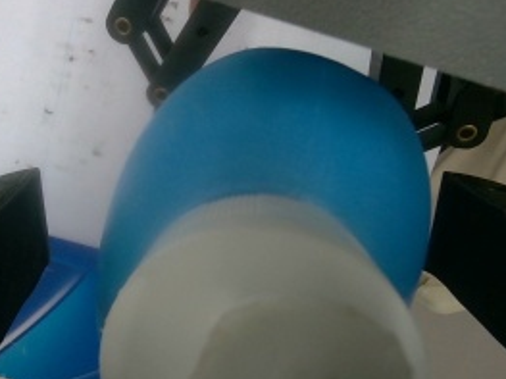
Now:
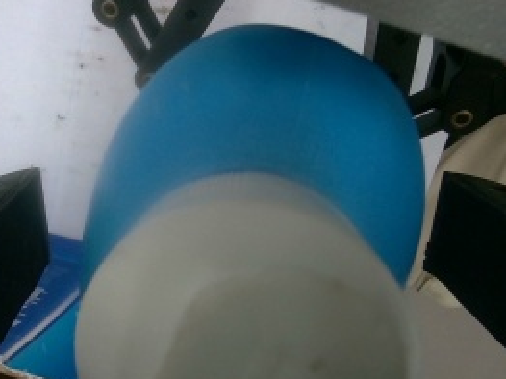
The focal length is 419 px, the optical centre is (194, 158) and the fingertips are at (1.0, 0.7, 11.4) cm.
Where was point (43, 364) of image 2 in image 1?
[23, 369]
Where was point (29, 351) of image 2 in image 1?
[10, 354]
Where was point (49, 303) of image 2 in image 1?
[35, 302]
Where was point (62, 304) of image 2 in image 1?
[47, 304]
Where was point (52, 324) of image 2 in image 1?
[34, 328]
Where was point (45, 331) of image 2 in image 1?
[25, 336]
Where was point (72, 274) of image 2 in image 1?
[58, 273]
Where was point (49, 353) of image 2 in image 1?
[29, 357]
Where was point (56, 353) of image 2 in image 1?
[38, 356]
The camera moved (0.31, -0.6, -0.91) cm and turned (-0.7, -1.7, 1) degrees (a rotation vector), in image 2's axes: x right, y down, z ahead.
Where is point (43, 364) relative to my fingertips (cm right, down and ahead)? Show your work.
Match in image 1: (23, 369)
Lens distortion: small
Corrected for the turn = (23, 369) rotated by (0.7, 1.7, -1) degrees = (42, 363)
Shift in x = 42 − 43 = -1 px, too small to triangulate
Depth ≈ 21.8 cm
Right of the camera ≈ -8.0 cm
Down from the camera ≈ 10.8 cm
From the fingertips = (right, down, depth) − fingertips = (-8.0, 10.8, 21.8) − (1.0, 0.7, 11.4) = (-9.0, 10.1, 10.4) cm
Would the fingertips close on that exact spot? no
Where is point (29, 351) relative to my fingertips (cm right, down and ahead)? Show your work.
Match in image 1: (10, 354)
Lens distortion: small
Corrected for the turn = (10, 354) rotated by (0.7, 1.7, -1) degrees = (29, 348)
Shift in y = 348 − 351 = -3 px, too small to triangulate
Depth ≈ 22.3 cm
Right of the camera = (x − centre x) × depth ÷ focal length = (29 − 194) × 22.3 ÷ 419 = -8.8 cm
Down from the camera = (y − centre y) × depth ÷ focal length = (351 − 158) × 22.3 ÷ 419 = 10.3 cm
From the fingertips = (right, down, depth) − fingertips = (-8.8, 10.3, 22.3) − (1.0, 0.7, 11.4) = (-9.8, 9.6, 10.9) cm
Would the fingertips close on that exact spot? no
